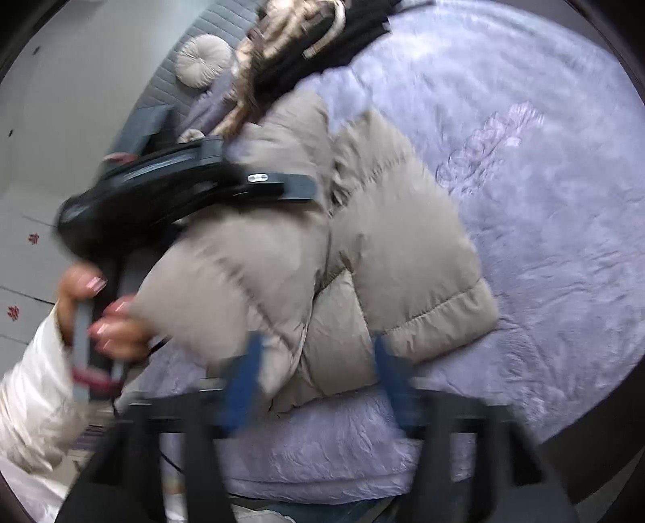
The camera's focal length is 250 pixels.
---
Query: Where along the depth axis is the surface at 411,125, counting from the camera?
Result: 8.7 inches.
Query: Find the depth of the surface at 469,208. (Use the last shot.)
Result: 6.4 inches.
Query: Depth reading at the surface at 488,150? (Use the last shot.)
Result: 6.2 inches.
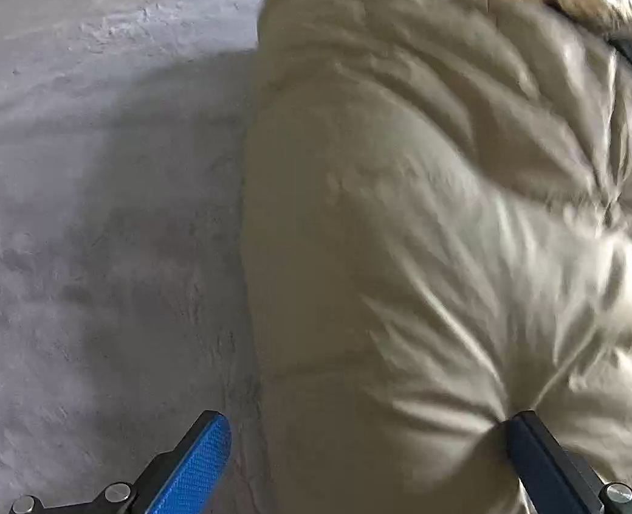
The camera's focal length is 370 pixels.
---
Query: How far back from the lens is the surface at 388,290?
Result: 4.0 inches.
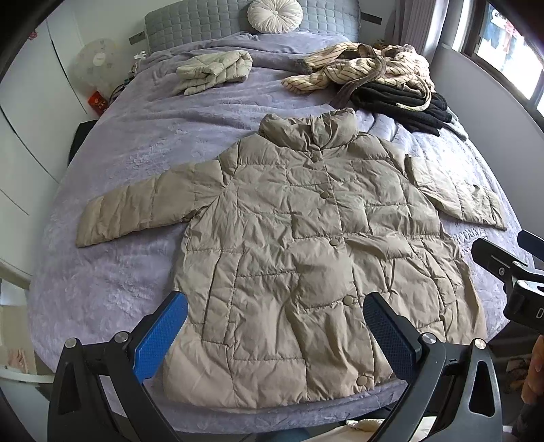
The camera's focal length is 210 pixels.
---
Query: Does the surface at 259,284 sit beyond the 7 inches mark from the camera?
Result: Yes.
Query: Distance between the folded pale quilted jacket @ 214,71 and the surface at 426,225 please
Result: 33.7 inches.
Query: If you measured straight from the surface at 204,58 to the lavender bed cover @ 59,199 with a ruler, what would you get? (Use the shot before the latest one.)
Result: 6.6 inches.
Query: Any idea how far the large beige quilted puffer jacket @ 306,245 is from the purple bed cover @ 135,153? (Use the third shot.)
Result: 22.8 inches.
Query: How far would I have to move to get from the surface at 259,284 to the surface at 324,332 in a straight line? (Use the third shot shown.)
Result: 4.5 inches.
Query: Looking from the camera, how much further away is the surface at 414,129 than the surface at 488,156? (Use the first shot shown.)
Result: 2.3 inches.
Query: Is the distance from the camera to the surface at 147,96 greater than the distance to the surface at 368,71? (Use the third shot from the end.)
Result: Yes.
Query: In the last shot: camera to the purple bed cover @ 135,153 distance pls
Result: 20.3 inches.
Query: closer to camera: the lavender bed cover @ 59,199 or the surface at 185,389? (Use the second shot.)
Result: The surface at 185,389.
